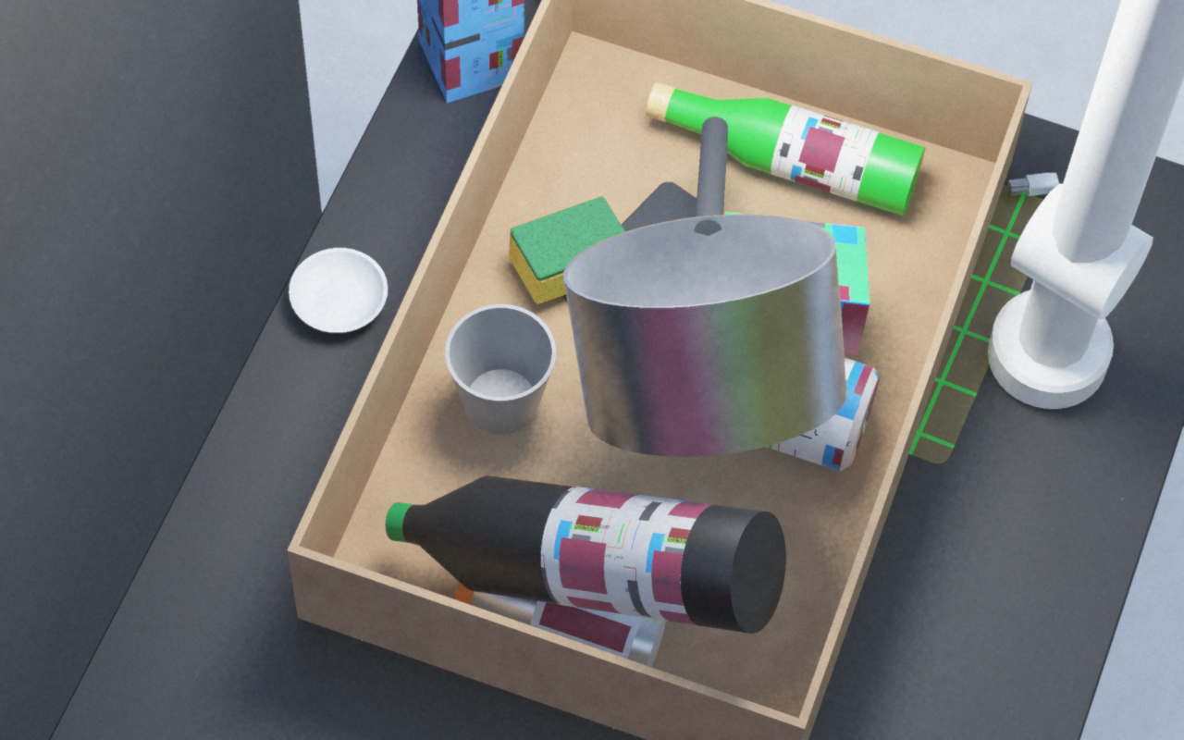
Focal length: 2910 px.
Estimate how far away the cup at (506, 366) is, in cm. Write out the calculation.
Real size ≈ 9.8 cm
Endpoints: (483, 307), (528, 423)
Size in pixels = sqrt((528 - 483)^2 + (423 - 307)^2) = 124 px
Depth = focal length * real size / size in pixels = 2910 * 9.8 / 124 = 230.0 cm
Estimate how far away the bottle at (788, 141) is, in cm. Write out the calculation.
Real size ≈ 23.4 cm
Endpoints: (649, 98), (916, 181)
Size in pixels = sqrt((916 - 649)^2 + (181 - 98)^2) = 280 px
Depth = focal length * real size / size in pixels = 2910 * 23.4 / 280 = 243.2 cm
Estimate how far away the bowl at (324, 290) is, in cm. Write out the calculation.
Real size ≈ 7.9 cm
Endpoints: (289, 290), (387, 290)
Size in pixels = 387 - 289 = 98 px
Depth = focal length * real size / size in pixels = 2910 * 7.9 / 98 = 234.6 cm
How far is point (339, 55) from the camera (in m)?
3.350
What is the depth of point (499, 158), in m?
2.391
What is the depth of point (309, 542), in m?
2.168
